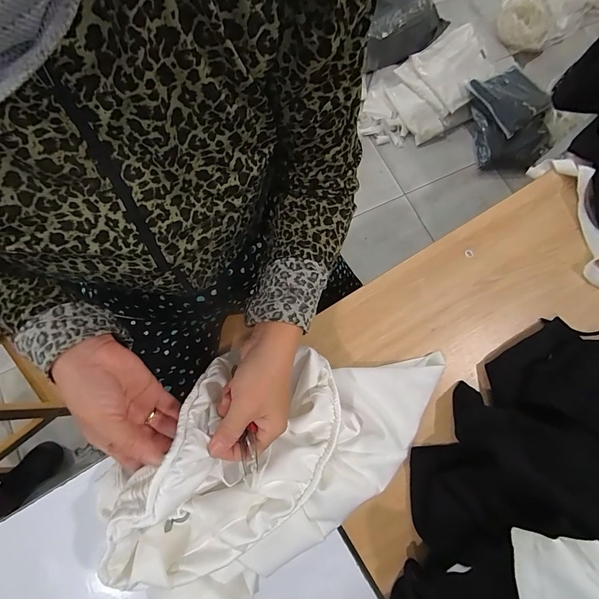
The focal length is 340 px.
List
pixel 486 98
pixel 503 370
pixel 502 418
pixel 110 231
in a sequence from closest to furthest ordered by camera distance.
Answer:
pixel 110 231 < pixel 502 418 < pixel 503 370 < pixel 486 98

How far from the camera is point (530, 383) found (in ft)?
1.397

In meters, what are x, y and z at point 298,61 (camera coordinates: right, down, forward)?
(-0.001, -0.148, 0.212)

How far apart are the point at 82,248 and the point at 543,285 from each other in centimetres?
55.1

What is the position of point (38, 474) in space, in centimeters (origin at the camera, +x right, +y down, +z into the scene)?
(-75.2, 50.4, 92.8)

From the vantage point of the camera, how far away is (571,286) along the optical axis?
18.90 inches

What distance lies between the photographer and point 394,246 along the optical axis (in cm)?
125.4

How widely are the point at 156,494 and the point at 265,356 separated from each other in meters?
0.150

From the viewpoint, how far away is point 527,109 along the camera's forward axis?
1288 millimetres

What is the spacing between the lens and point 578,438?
14.11 inches

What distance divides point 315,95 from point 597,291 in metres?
0.484

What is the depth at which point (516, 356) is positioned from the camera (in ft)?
1.477

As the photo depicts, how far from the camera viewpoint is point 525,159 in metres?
1.361

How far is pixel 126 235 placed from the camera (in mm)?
253

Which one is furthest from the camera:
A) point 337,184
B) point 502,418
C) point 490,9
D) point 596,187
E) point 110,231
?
point 490,9

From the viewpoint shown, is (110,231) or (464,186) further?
(464,186)

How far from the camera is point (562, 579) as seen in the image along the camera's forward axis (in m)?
0.258

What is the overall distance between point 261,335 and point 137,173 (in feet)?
0.547

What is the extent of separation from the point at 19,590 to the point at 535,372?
645 mm

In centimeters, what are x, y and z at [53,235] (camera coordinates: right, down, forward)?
(-18.3, -4.8, 24.5)

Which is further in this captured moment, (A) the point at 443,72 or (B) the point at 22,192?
(A) the point at 443,72

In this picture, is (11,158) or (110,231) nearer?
(11,158)

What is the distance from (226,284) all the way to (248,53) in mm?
258
